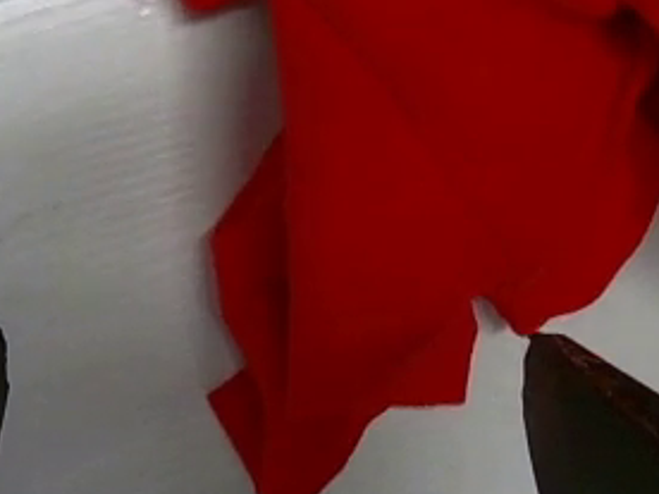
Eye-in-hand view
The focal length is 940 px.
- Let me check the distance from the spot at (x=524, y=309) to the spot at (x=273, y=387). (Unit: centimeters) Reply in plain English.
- Measured point to point, the spot at (x=524, y=309) and the spot at (x=273, y=387) are 6.4 cm apart.
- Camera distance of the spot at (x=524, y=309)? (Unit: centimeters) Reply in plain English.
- Seen from the camera, the spot at (x=524, y=309) lies at a depth of 22.0 cm.
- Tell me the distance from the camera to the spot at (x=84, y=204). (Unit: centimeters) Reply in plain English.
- The z-distance from the camera to the spot at (x=84, y=204) is 19.5 cm.
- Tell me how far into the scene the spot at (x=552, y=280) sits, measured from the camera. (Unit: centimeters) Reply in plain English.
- The estimated depth of the spot at (x=552, y=280) from the camera is 21.8 cm.
